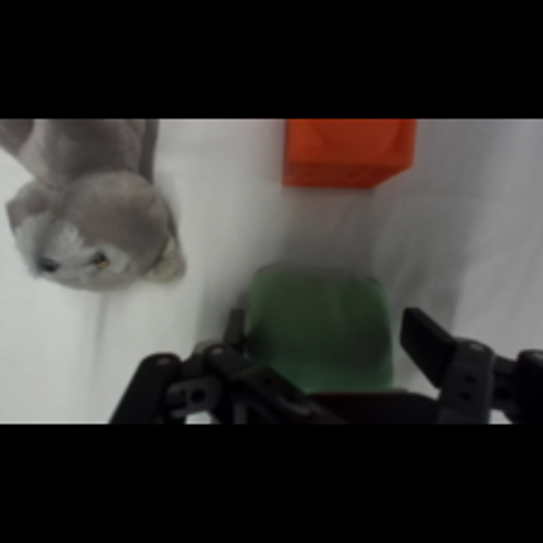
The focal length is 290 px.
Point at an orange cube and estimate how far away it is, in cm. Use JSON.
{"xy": [335, 153], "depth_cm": 13.0}
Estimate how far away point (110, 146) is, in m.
0.139
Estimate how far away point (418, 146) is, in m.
0.179
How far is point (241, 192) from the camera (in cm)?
18.3
